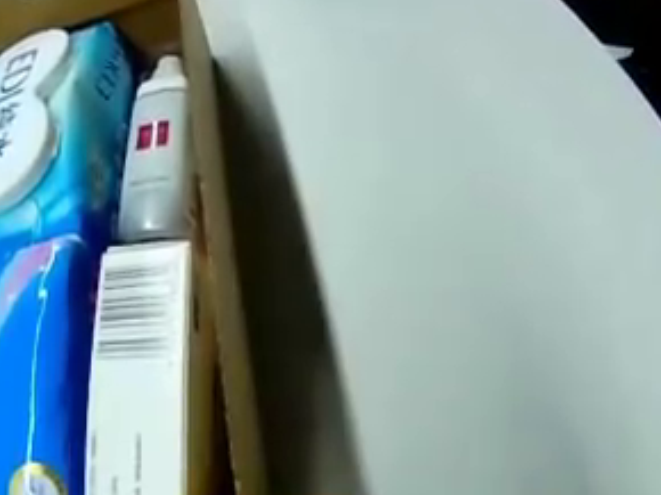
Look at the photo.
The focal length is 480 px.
Which object lies further away from the lens, point (306, 242) or point (379, 1)? Answer: point (379, 1)
point (286, 366) further than 8 cm from cam Answer: yes
Depth estimate for point (315, 306), please. (in centimeters) Answer: 19.3
What's the camera's distance to point (69, 167), in centimeters? Answer: 16.8
Check whether the distance from the camera to point (288, 361) exceeds 10 cm. Answer: yes
Any idea how far point (379, 1) is from point (69, 167), in centimeters? Answer: 23.2
how far between point (390, 363) and point (306, 242)
(in centimeters) Answer: 6.3
depth from camera for point (390, 363)
(in centimeters) Answer: 18.2
